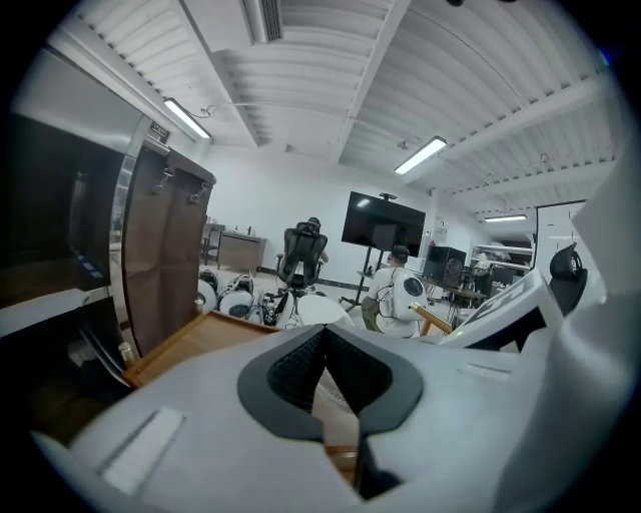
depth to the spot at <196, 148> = 2.59 meters
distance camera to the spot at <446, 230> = 3.28 meters
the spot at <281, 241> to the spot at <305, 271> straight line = 1.47 meters
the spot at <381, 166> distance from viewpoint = 3.19 meters
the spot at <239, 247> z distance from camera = 2.70 meters
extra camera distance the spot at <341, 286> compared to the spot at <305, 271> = 1.42 meters
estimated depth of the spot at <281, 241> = 3.08 meters
